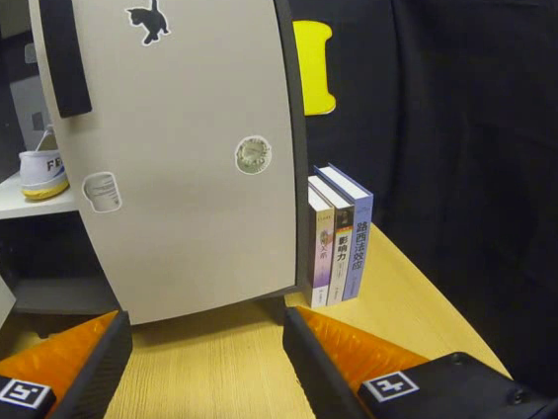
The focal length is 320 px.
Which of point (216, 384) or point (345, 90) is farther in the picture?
point (345, 90)

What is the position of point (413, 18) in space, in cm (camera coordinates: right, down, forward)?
(44.5, -59.5, 70.1)

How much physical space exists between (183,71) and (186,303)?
13.58 inches

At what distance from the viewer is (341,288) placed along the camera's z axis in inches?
22.31

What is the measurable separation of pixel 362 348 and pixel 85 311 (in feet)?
1.489

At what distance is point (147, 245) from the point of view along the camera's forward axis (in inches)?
13.91

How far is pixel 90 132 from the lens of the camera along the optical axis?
0.870ft

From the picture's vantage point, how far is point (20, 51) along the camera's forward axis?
0.393 meters

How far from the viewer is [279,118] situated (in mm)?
327

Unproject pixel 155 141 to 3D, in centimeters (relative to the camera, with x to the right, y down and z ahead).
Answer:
(-12.5, -7.8, 29.6)

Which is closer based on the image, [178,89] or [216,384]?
[178,89]

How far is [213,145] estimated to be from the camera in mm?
318

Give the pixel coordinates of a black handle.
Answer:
(63, 48)

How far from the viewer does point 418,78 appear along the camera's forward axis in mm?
794

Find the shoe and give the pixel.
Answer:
[43,173]

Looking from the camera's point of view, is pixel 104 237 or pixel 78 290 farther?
pixel 78 290

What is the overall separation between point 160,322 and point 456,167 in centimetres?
85.1

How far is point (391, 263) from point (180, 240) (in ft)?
1.666

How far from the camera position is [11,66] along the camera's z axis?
1.314 ft
